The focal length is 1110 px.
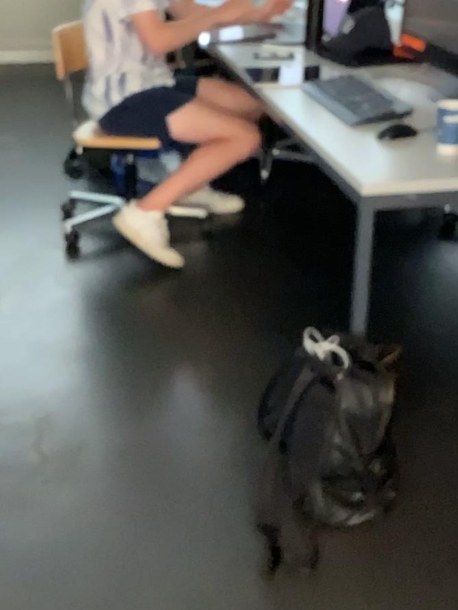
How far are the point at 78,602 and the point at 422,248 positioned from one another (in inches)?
88.7

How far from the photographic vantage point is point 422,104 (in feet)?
10.6

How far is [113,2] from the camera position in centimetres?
379

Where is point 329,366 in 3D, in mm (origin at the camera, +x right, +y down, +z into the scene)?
(224, 137, 2496)

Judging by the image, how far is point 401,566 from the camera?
2.45 metres

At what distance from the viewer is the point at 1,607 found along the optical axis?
2285mm

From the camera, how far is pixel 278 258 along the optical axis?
4.00m

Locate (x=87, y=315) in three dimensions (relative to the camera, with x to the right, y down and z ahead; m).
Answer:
(-0.45, 0.03, 3.55)

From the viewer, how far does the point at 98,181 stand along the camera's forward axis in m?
4.11

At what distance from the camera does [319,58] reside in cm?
386

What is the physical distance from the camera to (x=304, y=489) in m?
2.51

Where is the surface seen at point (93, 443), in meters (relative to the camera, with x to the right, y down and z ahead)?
(-0.35, 0.36, 2.86)

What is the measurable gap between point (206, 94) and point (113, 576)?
83.7 inches

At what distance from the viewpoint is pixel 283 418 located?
102 inches
